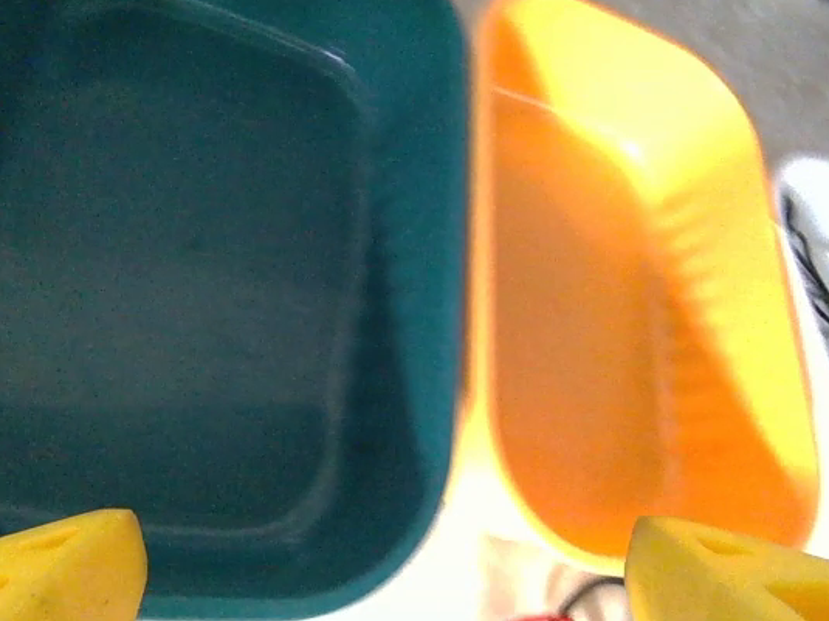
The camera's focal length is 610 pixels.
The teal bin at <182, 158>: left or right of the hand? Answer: Left.
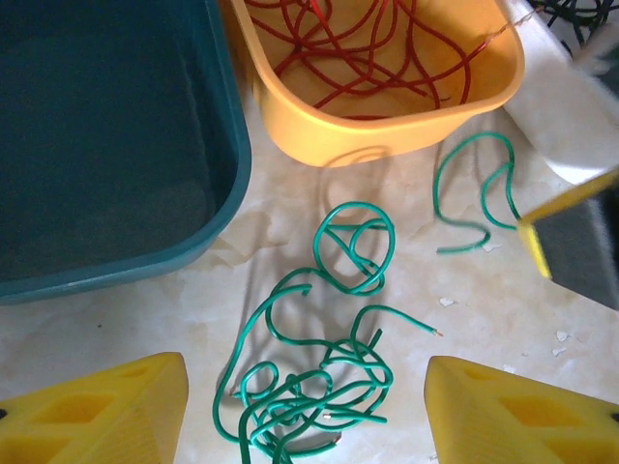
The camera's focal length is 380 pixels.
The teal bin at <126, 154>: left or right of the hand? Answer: Left.
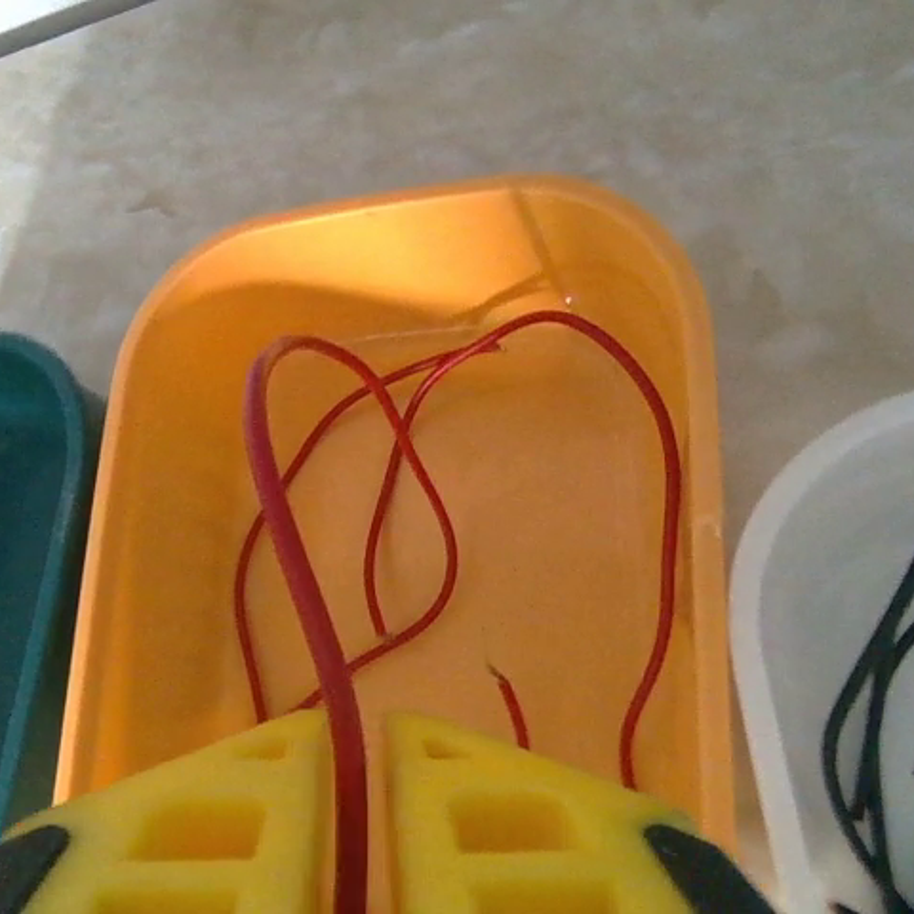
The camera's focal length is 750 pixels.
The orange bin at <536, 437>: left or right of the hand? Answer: Right.
